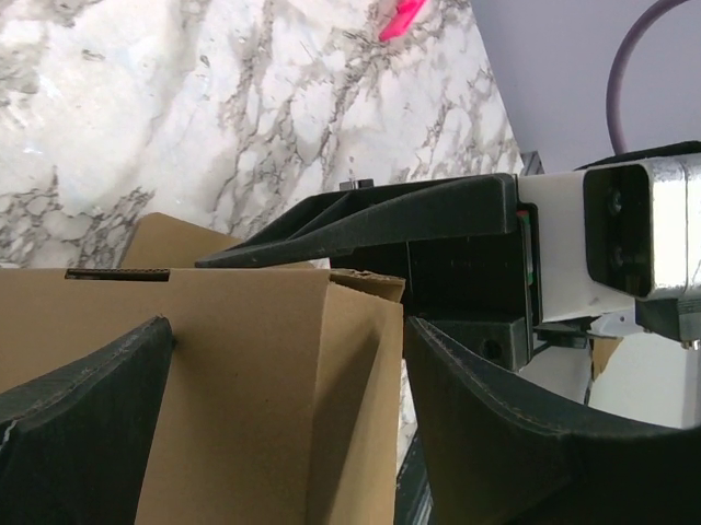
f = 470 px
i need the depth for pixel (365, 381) 5.8 in.
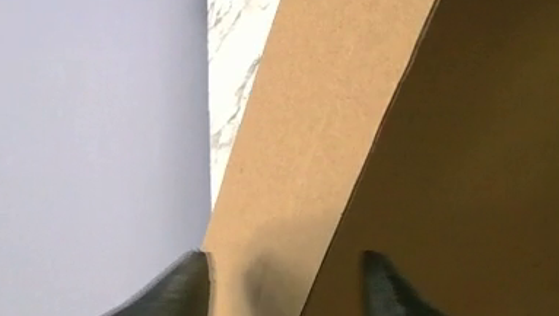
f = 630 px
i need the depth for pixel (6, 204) 24.8 in.
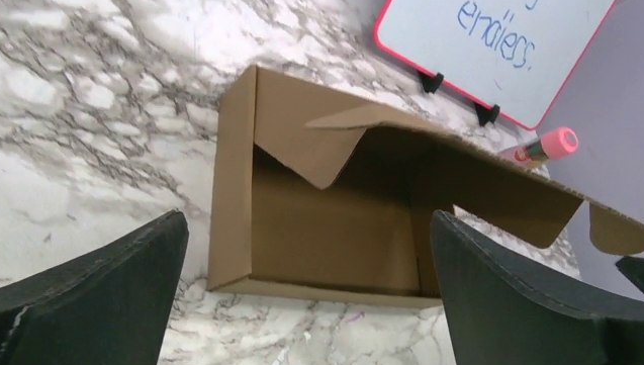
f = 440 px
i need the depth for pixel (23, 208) 11.3 in.
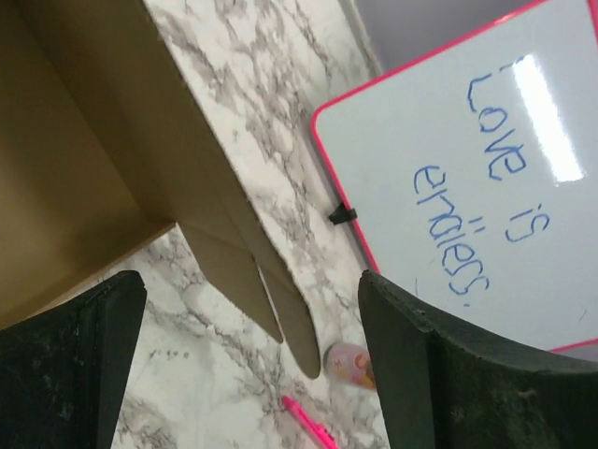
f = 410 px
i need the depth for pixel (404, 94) 18.2 in.
